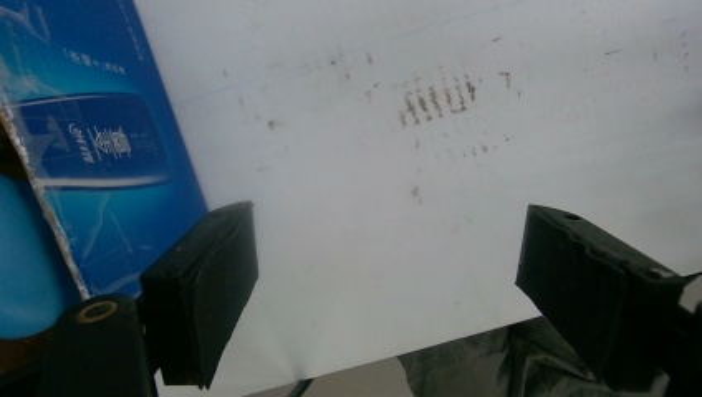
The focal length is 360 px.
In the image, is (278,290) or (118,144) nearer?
(118,144)

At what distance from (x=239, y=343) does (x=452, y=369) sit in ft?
0.89

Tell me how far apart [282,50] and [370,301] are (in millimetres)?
249

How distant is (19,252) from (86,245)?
0.087 feet

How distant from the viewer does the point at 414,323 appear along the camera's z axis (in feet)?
1.20

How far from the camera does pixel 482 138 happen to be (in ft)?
1.08

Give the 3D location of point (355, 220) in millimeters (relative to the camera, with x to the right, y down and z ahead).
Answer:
(4, 21, 341)

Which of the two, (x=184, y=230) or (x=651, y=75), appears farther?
(x=651, y=75)

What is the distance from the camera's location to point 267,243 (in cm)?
34.2

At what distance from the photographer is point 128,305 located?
0.06m

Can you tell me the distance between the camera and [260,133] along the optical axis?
1.056 ft

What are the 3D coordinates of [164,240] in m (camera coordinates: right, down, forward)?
(-0.129, 0.029, 0.247)

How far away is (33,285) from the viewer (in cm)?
17.0

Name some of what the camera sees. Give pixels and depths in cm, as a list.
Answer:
- blue printed box wall [100, 141]: 20.7 cm

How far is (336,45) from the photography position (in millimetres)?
310

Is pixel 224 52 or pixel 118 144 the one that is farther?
pixel 224 52

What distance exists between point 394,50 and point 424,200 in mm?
138

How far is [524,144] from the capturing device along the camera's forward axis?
333 millimetres
